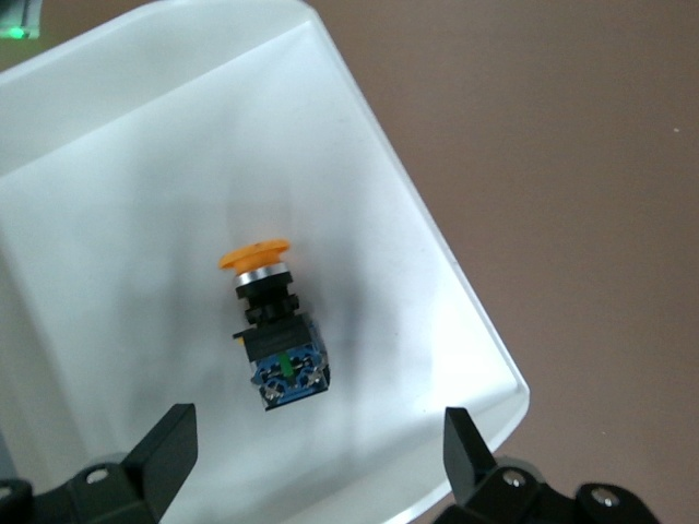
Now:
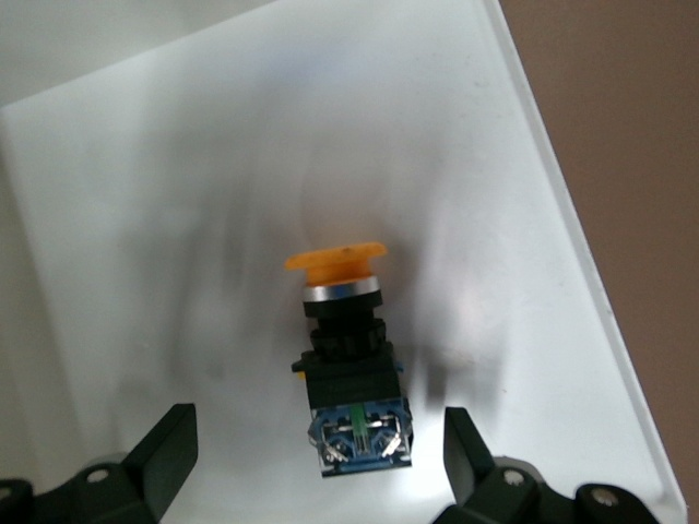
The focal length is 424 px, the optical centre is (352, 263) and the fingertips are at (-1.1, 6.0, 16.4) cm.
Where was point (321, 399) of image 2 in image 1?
[256, 353]
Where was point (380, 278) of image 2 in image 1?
[289, 264]
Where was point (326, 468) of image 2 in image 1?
[267, 405]
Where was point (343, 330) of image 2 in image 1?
[264, 301]
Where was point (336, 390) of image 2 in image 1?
[266, 345]
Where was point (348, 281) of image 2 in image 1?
[263, 266]
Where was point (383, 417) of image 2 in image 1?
[303, 359]
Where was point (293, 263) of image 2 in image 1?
[222, 261]
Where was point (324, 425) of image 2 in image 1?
[262, 372]
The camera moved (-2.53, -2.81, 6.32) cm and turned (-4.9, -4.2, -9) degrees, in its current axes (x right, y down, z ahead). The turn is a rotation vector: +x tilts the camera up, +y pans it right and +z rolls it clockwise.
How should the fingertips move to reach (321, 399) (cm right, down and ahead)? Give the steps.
Match in image 1: (256, 353)
Lens distortion: small
With the camera's turn undone = (256, 353) rotated by (4.9, 4.2, 9) degrees = (279, 302)
Parallax in y = 302 − 399 = -97 px
Pixels from centre = 302 − 263 = 39 px
Depth = (focal length × move down − pixels from centre × move ahead) ÷ parallax = (424 × (-2.81) − 39 × 6.32) ÷ (-97) = (-1191.44 − 246.48) ÷ (-97) = -1437.92 ÷ (-97) = 14.8 cm
Right of the camera = (x − centre x) × depth ÷ focal length = (321 − 352) × 14.8 ÷ 424 = -1.1 cm
Down from the camera = (y − centre y) × depth ÷ focal length = (399 − 263) × 14.8 ÷ 424 = 4.7 cm
From the fingertips = (right, down, depth) − fingertips = (-1.1, 4.7, 14.8) − (-1.1, 6.0, 16.4) = (0.0, -1.3, -1.6) cm
Between the fingers? maybe
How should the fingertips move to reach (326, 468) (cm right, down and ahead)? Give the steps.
Match in image 1: (267, 405)
Lens distortion: small
With the camera's turn undone = (267, 405) rotated by (4.9, 4.2, 9) degrees = (283, 352)
Parallax in y = 352 − 468 = -116 px
Pixels from centre = 352 − 263 = 89 px
Depth = (focal length × move down − pixels from centre × move ahead) ÷ parallax = (424 × (-2.81) − 89 × 6.32) ÷ (-116) = (-1191.44 − 562.48) ÷ (-116) = -1753.92 ÷ (-116) = 15.1 cm
Right of the camera = (x − centre x) × depth ÷ focal length = (326 − 352) × 15.1 ÷ 424 = -0.9 cm
Down from the camera = (y − centre y) × depth ÷ focal length = (468 − 263) × 15.1 ÷ 424 = 7.3 cm
From the fingertips = (right, down, depth) − fingertips = (-0.9, 7.3, 15.1) − (-1.1, 6.0, 16.4) = (0.2, 1.3, -1.3) cm
Between the fingers? maybe
